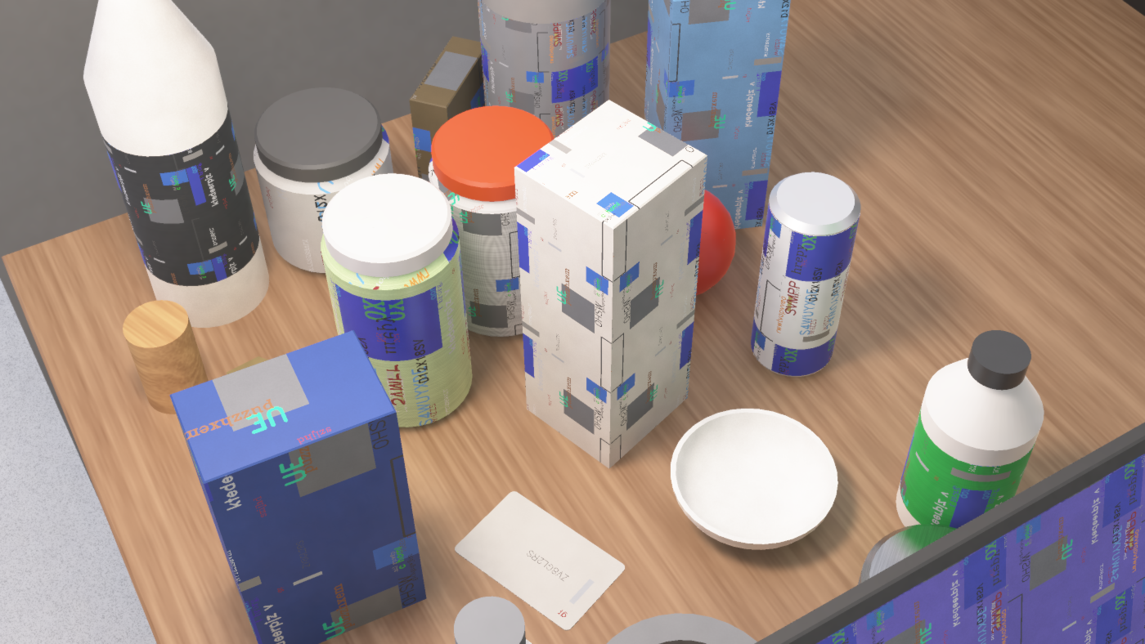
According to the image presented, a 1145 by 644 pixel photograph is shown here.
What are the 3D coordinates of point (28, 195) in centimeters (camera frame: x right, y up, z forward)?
(-43.3, 10.0, 112.4)

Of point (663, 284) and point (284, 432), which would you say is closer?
point (284, 432)

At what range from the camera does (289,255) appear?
0.960m

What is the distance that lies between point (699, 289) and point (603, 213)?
0.223m

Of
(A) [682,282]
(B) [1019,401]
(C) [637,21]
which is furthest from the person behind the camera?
(C) [637,21]

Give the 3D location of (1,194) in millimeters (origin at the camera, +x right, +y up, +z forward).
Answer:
(-449, 100, 1111)

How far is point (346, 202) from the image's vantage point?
79.9cm

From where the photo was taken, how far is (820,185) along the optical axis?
32.56 inches

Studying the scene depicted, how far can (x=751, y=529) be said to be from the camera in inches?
32.34

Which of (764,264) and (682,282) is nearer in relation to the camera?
(682,282)

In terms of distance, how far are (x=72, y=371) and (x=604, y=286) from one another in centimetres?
38.3

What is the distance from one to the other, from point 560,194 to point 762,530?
0.790ft

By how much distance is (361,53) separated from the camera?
47.06 inches

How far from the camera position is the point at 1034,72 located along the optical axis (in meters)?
1.111

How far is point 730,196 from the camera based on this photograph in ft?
3.180

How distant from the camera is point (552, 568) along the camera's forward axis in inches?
31.84

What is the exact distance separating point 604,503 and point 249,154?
1.749 ft
